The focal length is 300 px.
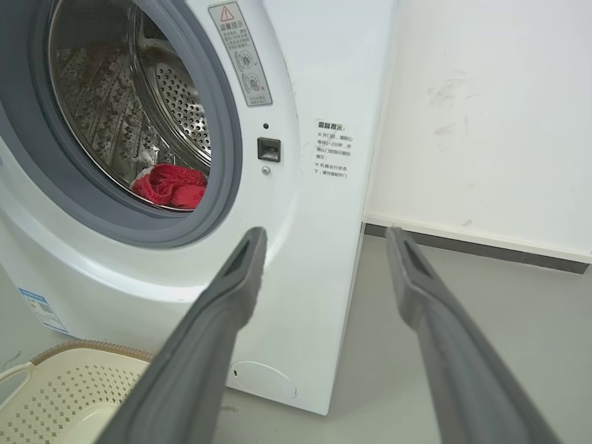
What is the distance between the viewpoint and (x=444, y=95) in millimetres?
727

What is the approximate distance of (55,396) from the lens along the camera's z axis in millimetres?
498

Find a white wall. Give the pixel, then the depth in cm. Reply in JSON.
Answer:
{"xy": [515, 111], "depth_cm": 68.8}

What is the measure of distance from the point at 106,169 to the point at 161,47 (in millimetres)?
343

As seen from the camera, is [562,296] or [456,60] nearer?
[456,60]

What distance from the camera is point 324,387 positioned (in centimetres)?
47.0

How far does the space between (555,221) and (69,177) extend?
1.112 meters

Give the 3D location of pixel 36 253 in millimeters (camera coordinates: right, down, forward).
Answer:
(-408, 49, 498)

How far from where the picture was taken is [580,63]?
592mm

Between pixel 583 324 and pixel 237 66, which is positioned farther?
pixel 583 324

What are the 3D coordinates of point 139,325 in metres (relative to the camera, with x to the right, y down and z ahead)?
(-0.260, 0.173, 0.523)

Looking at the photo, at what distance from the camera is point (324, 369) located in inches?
17.45

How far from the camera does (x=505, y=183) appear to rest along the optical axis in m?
0.781

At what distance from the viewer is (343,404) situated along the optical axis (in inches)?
22.08

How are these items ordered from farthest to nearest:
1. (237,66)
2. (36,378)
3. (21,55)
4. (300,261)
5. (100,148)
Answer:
1. (100,148)
2. (36,378)
3. (21,55)
4. (300,261)
5. (237,66)

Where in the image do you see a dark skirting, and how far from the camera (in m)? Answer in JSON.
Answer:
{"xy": [483, 249], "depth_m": 0.895}

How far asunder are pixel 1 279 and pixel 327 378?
88.8 centimetres

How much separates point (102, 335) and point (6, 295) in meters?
0.393

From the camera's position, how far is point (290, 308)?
38.7cm
